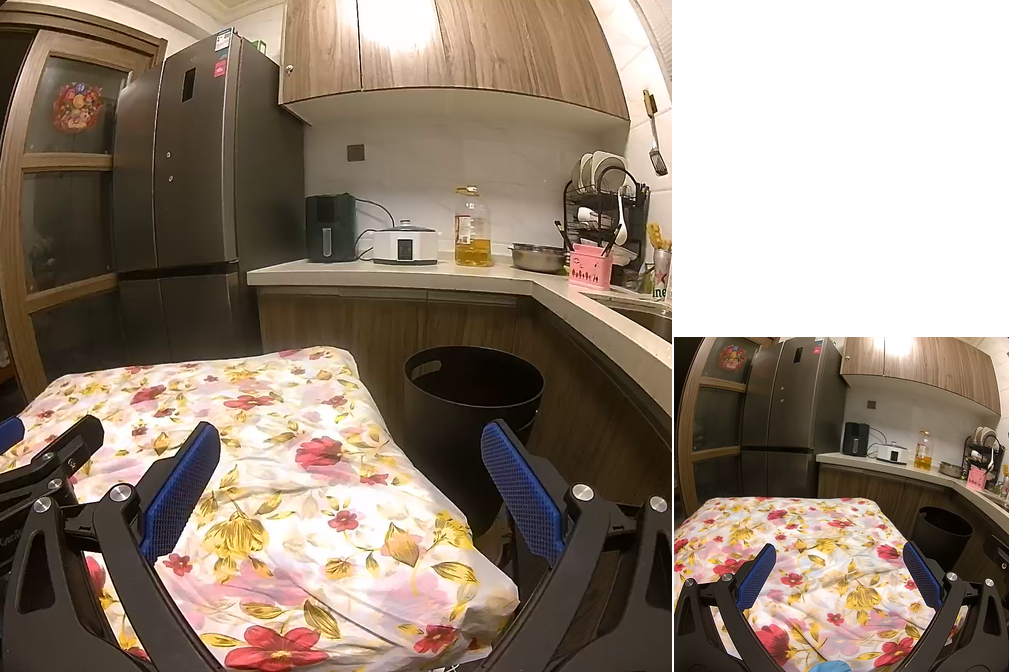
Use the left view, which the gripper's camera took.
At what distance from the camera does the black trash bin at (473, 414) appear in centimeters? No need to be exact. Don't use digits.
thirty-five centimetres
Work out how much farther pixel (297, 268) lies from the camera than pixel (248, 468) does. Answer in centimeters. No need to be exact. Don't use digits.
eighty centimetres
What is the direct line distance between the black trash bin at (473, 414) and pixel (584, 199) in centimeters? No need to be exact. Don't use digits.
one hundred twenty-nine centimetres
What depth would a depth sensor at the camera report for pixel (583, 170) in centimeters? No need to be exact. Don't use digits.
eighty-seven centimetres
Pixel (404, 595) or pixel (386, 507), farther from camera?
pixel (386, 507)
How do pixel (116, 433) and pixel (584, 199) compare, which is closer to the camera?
pixel (116, 433)
